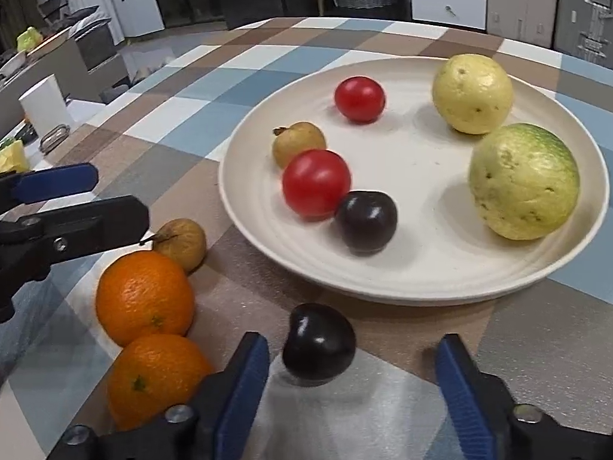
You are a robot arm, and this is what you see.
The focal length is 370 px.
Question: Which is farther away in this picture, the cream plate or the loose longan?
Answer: loose longan

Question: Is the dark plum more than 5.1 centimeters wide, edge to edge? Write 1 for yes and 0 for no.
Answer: 0

